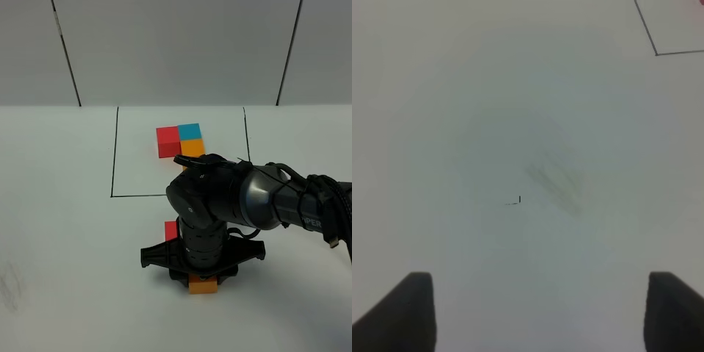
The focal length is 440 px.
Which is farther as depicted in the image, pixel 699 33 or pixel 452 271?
pixel 699 33

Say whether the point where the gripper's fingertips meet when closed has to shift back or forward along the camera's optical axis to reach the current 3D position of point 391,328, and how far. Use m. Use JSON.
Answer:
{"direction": "back", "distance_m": 0.034}

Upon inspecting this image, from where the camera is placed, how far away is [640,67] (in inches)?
19.67

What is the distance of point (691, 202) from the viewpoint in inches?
15.93

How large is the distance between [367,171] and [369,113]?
0.243ft

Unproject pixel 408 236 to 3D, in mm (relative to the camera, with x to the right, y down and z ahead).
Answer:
(-104, 53, 392)

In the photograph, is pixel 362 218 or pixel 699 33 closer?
pixel 362 218

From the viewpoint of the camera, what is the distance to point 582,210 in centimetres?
40.2

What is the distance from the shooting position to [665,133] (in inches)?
17.67

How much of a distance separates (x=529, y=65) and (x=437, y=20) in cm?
13.8

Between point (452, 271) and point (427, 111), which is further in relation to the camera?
point (427, 111)

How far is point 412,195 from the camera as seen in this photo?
415 mm

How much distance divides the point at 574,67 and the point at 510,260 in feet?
0.785

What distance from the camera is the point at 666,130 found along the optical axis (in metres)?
0.450

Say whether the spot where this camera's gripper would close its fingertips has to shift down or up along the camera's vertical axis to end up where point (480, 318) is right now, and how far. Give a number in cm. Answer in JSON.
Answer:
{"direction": "down", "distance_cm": 8.1}

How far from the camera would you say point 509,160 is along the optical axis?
0.434 meters

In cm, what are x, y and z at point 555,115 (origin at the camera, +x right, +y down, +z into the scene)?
(2.9, -6.3, 46.4)

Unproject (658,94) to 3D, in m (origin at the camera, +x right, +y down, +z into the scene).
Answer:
(0.140, -0.087, 0.477)

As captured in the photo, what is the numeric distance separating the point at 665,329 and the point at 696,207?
33.6cm

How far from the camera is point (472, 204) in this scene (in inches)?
16.04

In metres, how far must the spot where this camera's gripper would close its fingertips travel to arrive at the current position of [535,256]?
0.258

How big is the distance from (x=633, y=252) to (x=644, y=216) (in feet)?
0.120

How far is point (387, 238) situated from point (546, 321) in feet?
0.511

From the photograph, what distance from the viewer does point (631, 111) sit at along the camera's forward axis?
18.30 inches

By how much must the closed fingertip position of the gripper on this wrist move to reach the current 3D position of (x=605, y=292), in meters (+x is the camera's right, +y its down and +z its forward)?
(0.058, 0.063, 0.237)
